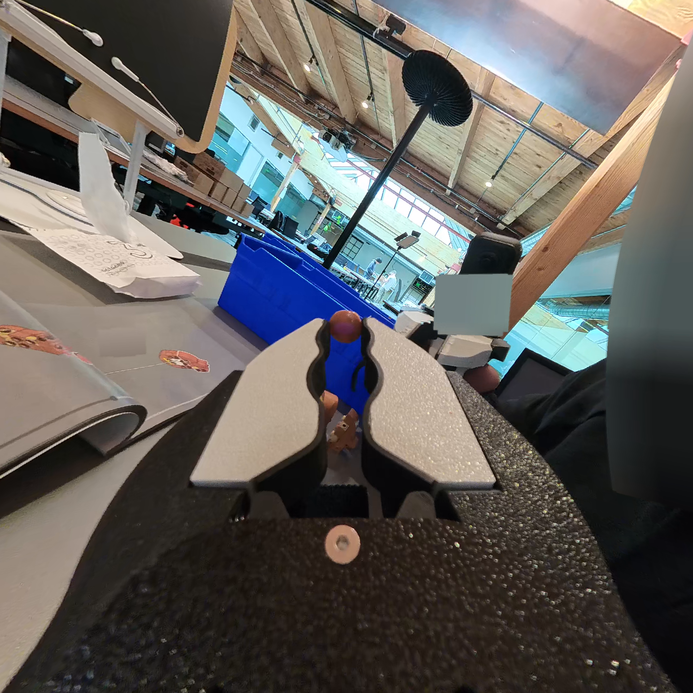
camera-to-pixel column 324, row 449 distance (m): 0.08
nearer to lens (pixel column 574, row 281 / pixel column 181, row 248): pixel column 181, row 248
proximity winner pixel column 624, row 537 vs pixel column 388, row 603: pixel column 388, row 603
